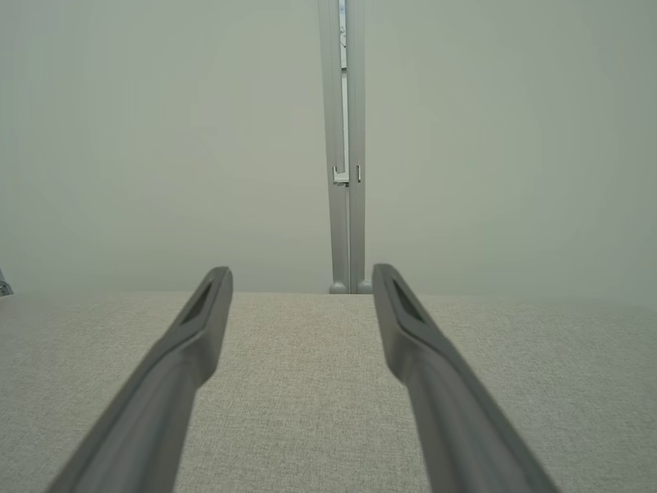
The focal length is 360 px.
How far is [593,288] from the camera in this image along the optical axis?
2.537 feet

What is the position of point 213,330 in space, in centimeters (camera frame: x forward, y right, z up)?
(8.6, -2.9, -2.1)

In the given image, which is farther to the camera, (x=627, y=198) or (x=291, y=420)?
(x=627, y=198)

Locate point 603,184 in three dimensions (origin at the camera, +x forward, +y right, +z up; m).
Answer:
(0.702, 0.509, 0.115)

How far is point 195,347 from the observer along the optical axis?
0.258 feet

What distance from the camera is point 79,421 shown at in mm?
291

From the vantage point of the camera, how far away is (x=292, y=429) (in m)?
0.286

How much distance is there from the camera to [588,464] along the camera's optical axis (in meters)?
0.262

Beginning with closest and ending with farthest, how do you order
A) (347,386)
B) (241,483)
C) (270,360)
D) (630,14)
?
(241,483) < (347,386) < (270,360) < (630,14)

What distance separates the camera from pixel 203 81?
695mm

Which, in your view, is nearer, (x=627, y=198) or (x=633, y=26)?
(x=633, y=26)

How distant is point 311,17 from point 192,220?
485 mm

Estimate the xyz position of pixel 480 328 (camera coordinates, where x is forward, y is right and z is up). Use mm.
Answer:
(422, 171, -94)

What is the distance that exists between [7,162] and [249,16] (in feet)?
2.309

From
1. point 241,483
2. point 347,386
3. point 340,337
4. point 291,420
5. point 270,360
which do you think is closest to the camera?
point 241,483

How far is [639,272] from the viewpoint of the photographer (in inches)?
29.64

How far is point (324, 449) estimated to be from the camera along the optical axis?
0.271 meters

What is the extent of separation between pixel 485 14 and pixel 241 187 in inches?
21.56

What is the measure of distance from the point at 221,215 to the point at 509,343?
61.4 cm

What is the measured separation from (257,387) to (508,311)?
32.3 cm

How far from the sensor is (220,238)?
2.663 ft

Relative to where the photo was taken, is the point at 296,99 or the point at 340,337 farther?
the point at 296,99

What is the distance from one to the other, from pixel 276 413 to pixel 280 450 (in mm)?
34
